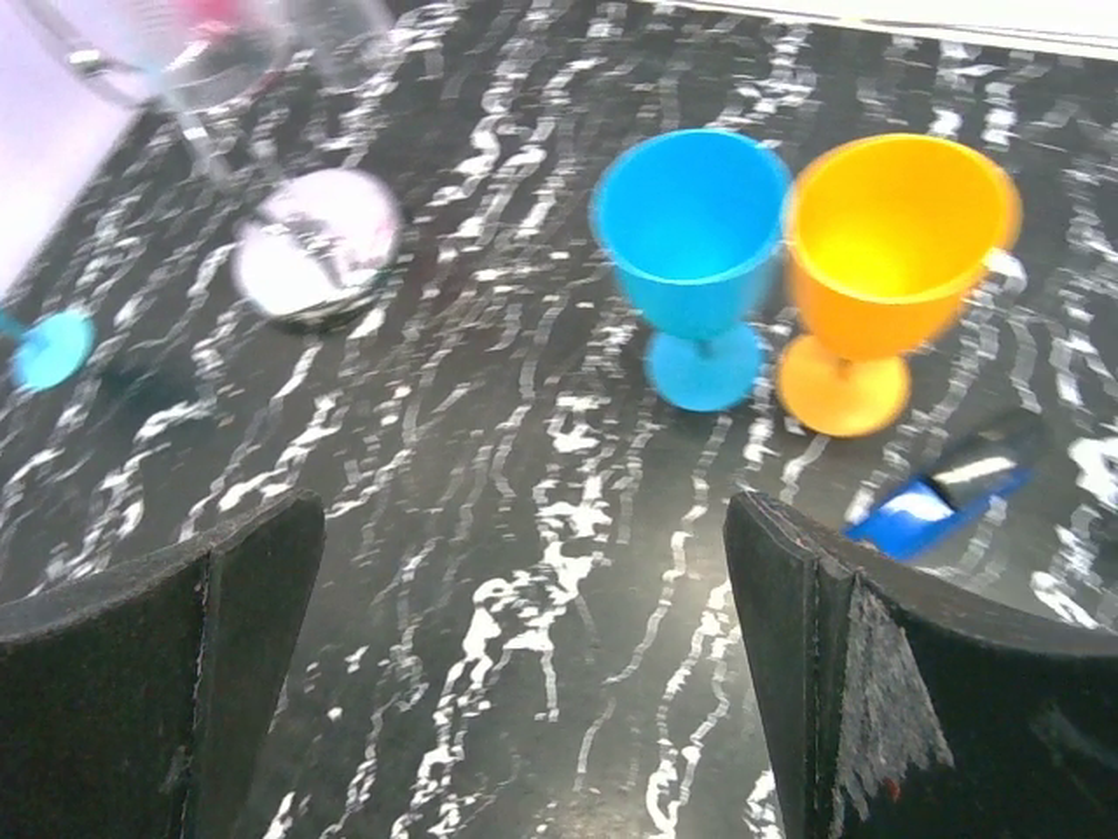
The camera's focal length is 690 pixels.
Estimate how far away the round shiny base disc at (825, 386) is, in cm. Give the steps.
Real size ≈ 7.6 cm
Opposite edges: (778, 375), (904, 406)
Size in the image = √((904 − 778)² + (406 − 375)²) = 130 px
Distance = focal length × real size ÷ size in the image = 690 × 7.6 ÷ 130 = 40.3 cm
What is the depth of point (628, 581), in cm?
41.5
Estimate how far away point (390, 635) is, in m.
0.438
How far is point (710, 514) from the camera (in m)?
0.418
